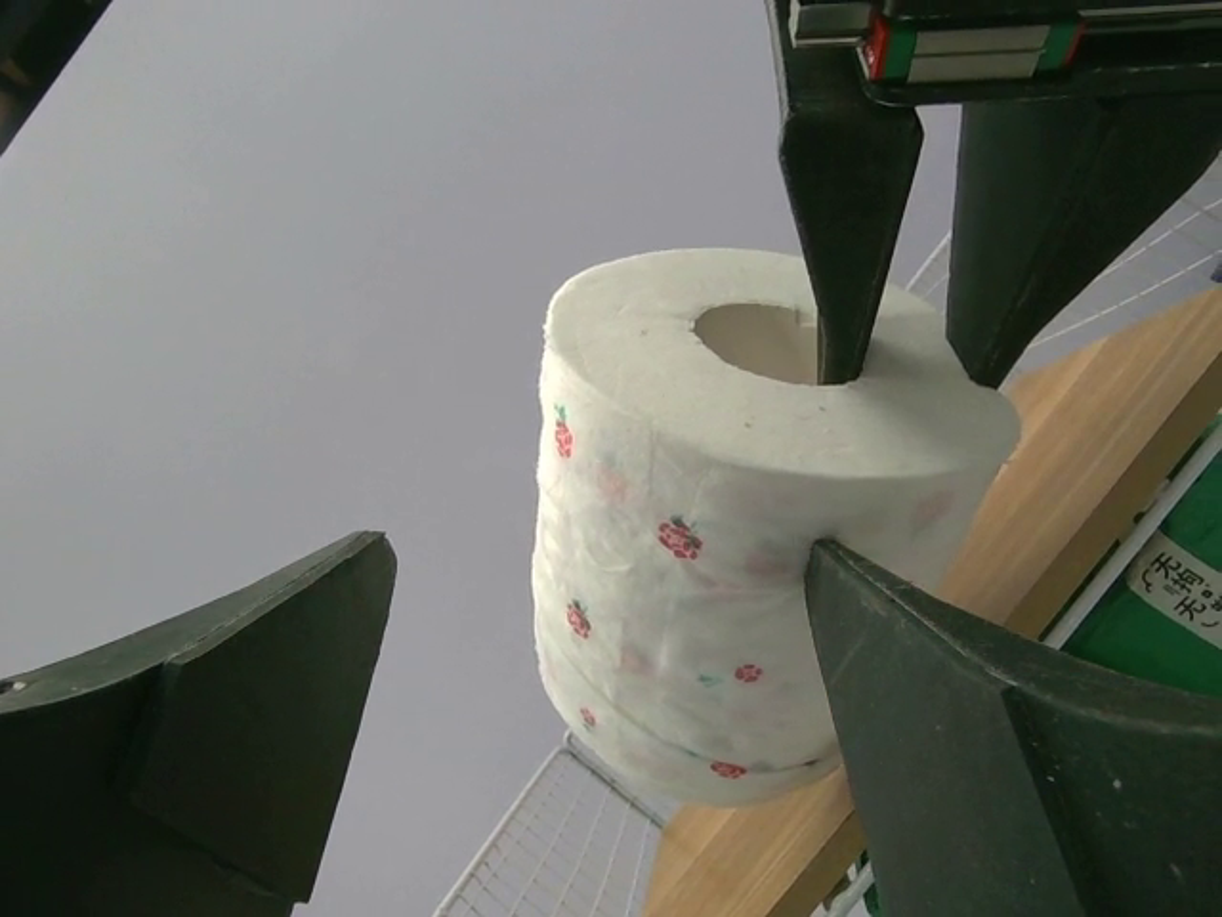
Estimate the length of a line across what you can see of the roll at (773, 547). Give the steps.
True size: about 14.6 cm
Edges: (763, 801), (785, 257)
Size in the image = sqrt((785 - 763)^2 + (801 - 257)^2) = 544 px
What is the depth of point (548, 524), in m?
0.186
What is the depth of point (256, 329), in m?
0.658
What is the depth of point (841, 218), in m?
0.136
